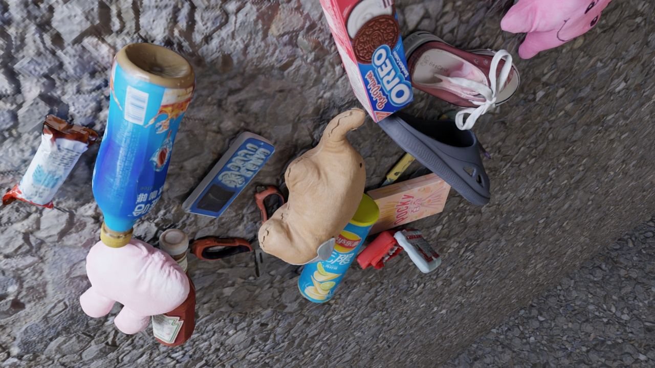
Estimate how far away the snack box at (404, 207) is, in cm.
78.7
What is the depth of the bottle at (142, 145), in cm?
43.9
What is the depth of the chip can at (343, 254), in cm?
76.5
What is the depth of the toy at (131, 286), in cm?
55.8
